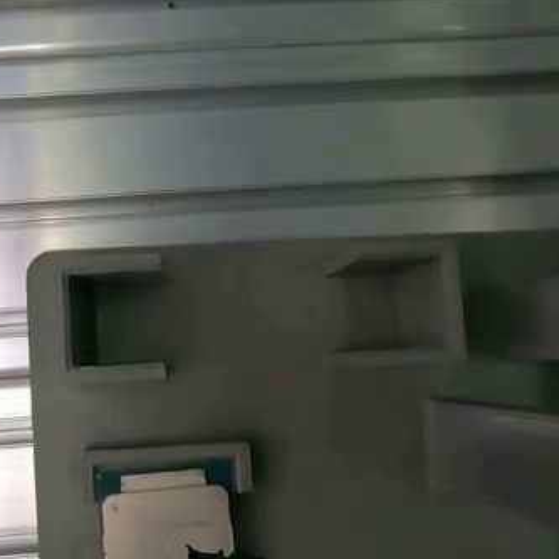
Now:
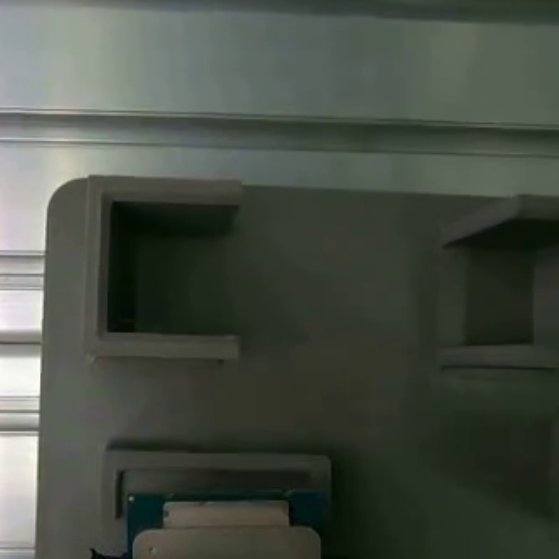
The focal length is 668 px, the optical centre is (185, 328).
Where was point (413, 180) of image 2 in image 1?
[303, 228]
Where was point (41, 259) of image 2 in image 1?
[25, 314]
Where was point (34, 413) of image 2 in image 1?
[28, 430]
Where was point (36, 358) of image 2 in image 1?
[26, 388]
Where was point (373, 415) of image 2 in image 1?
[284, 409]
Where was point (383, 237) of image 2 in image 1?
[280, 274]
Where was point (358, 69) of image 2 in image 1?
[253, 147]
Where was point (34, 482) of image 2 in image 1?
[32, 481]
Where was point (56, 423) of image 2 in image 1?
[46, 435]
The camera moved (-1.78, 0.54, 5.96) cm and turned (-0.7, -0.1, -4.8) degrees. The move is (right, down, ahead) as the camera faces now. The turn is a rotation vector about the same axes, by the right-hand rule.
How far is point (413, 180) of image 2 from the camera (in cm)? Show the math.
Same point in image 1: (303, 228)
Lens distortion: small
With the camera's turn undone = (303, 228) rotated by (0.7, 0.1, 4.8) degrees = (313, 230)
Disparity in x = 313 − 413 = -100 px
Pixels from centre = 313 − 185 = 128 px
Depth = (focal length × move right − pixels from centre × move ahead) / disparity = (668 × (-1.78) − 128 × 5.96) / (-100) = (-1189.04 − 762.88) / (-100) = -1951.92 / (-100) = 19.5 cm
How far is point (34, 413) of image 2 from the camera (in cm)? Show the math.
Same point in image 1: (28, 430)
Lens distortion: small
With the camera's turn undone = (28, 430) rotated by (0.7, 0.1, 4.8) degrees = (22, 408)
Disparity in x = 22 − 34 = -12 px
Pixels from centre = 22 − 185 = -163 px
Depth = (focal length × move right − pixels from centre × move ahead) / disparity = (668 × (-1.78) − (-163) × 5.96) / (-12) = (-1189.04 − (-971.48)) / (-12) = -217.56 / (-12) = 18.1 cm
